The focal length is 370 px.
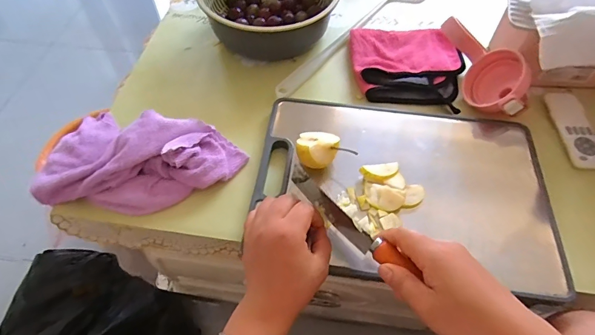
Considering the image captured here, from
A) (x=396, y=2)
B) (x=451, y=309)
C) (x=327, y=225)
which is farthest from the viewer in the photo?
(x=396, y=2)

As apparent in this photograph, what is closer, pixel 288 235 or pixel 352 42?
pixel 288 235

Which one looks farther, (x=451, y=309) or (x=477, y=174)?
(x=477, y=174)

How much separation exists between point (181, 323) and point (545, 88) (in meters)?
0.78

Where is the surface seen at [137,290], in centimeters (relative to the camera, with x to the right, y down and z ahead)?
(-30.3, 23.3, 69.8)

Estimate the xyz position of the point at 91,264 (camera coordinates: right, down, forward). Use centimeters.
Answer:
(-36.3, 17.2, 64.9)

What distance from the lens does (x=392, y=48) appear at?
59.0 centimetres

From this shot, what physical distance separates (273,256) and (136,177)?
21.6 cm

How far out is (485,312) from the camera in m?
0.27

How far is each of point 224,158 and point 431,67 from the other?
0.35 meters

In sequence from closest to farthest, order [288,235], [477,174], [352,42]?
[288,235]
[477,174]
[352,42]

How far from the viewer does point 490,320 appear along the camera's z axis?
27.1cm

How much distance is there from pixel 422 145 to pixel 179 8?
49.8 cm

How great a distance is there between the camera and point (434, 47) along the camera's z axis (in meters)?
0.59

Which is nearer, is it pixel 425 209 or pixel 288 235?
pixel 288 235

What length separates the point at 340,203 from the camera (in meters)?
0.43

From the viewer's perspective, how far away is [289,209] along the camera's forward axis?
370 mm

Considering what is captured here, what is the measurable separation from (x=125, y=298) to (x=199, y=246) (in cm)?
33.2

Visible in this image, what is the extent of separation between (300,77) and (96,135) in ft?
0.97

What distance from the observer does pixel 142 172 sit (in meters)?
0.45

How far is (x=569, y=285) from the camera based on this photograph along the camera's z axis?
0.38 metres

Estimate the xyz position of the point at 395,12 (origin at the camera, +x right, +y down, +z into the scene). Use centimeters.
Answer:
(18.1, -28.4, 67.5)

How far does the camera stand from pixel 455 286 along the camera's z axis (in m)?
0.28
